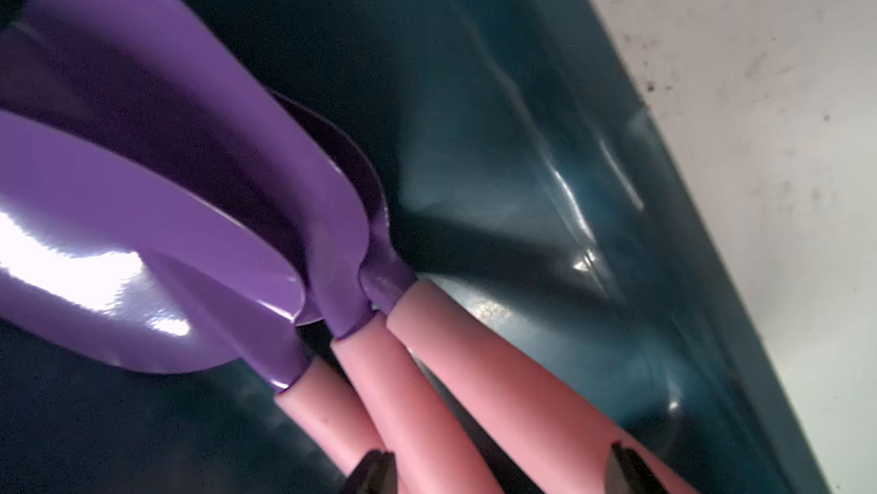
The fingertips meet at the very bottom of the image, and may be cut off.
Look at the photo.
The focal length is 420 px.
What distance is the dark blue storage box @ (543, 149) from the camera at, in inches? 4.7 inches
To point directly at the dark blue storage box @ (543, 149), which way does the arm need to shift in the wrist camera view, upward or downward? Up
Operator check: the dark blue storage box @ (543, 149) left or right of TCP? Right
